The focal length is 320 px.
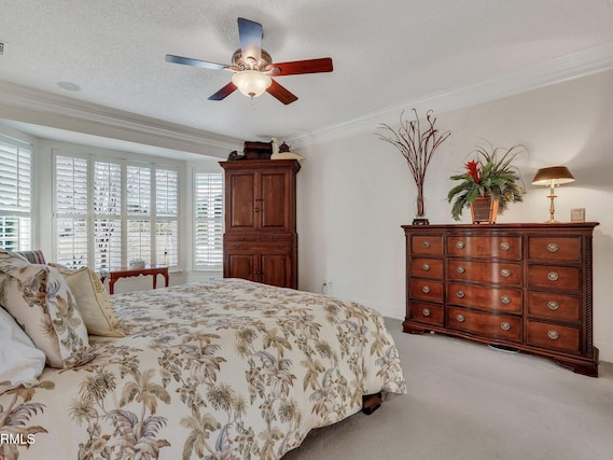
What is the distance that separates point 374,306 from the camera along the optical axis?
429 cm

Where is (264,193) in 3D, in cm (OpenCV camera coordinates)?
(-64, -55, 474)

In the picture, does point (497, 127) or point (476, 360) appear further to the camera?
point (497, 127)

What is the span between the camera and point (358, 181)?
176 inches

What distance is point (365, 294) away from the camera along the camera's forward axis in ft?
14.4

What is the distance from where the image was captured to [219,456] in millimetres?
1191

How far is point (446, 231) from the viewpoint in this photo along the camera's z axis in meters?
3.22

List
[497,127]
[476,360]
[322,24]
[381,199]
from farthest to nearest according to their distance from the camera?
[381,199] → [497,127] → [476,360] → [322,24]

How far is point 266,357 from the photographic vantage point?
1.44m

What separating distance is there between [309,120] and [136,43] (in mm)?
2333

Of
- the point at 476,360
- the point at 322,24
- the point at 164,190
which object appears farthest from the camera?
the point at 164,190

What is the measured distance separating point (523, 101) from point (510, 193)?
1016 millimetres

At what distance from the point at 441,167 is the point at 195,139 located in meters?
3.50

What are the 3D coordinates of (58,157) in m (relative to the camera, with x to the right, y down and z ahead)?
(-3.28, -0.96, 4.08)

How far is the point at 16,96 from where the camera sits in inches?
127

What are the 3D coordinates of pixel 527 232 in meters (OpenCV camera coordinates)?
(1.87, 0.02, 2.79)

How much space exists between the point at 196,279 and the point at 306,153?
2826 millimetres

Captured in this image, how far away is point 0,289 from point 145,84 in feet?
9.10

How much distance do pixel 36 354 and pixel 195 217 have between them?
4.61 m

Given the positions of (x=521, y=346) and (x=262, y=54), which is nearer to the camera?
(x=262, y=54)

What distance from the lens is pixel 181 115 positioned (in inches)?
161

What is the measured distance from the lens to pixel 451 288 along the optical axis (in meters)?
3.20

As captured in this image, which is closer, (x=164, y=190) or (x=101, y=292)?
(x=101, y=292)
